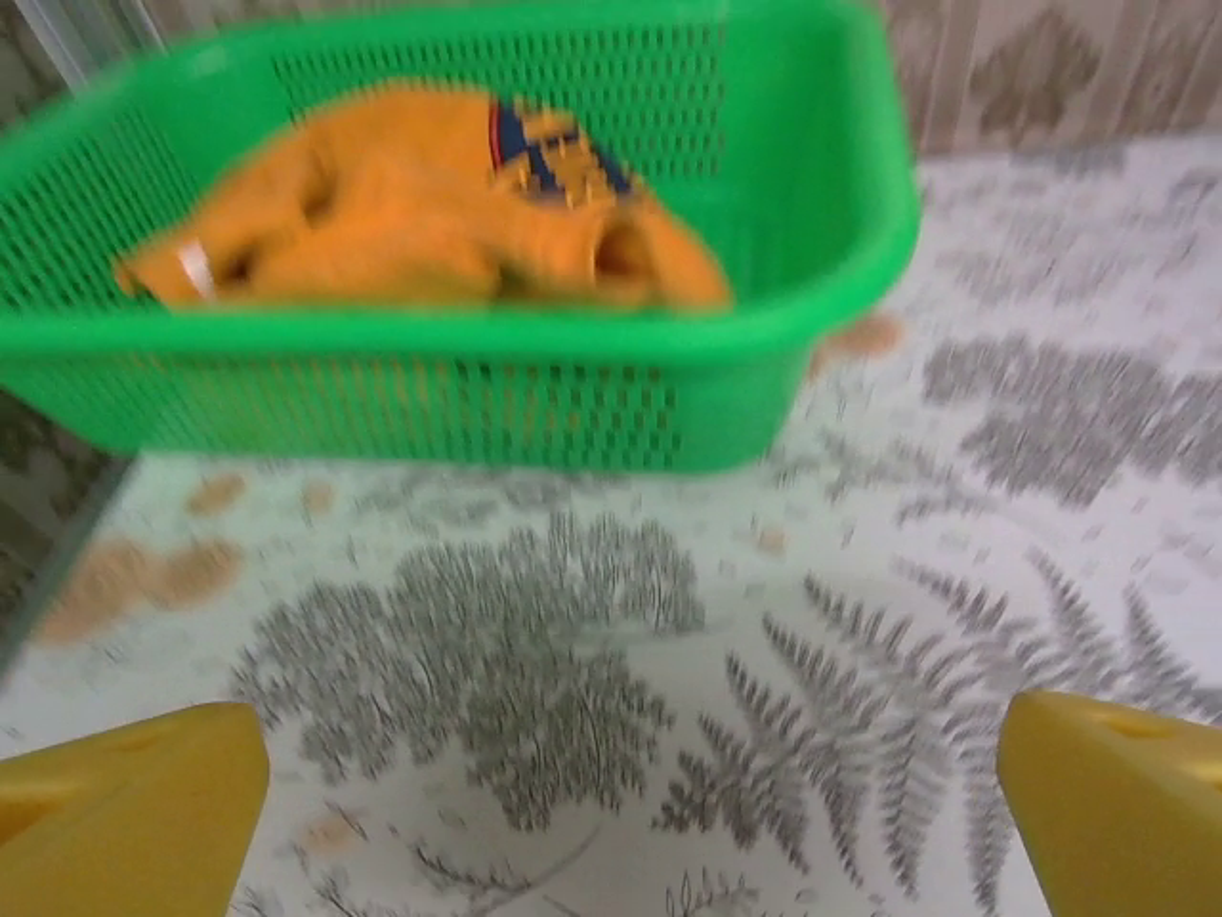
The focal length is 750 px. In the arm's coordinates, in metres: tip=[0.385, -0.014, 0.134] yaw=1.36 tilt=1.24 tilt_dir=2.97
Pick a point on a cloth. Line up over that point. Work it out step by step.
Cloth: at (409, 195)
Where the gripper would land: below the image
Offset right in the image: about -0.065 m
Offset up in the image: about 0.174 m
Image right, in the arm's axes = (cos(yaw), sin(yaw)) = (cos(1.36), sin(1.36)) = (0.209, 0.978)
Image up, in the arm's axes = (-sin(yaw), cos(yaw)) = (-0.978, 0.209)
Move = offset right * image right + offset up * image up = -0.065 * (0.209, 0.978) + 0.174 * (-0.978, 0.209) = (-0.184, -0.027) m
Target = tip + move = (0.385, -0.014) + (-0.184, -0.027) = (0.201, -0.041) m
Distance to move = sqrt((-0.184)^2 + (-0.027)^2) = 0.186 m
Lined up to begin with (within 0.02 m)? 0.186 >= 0.02, so no
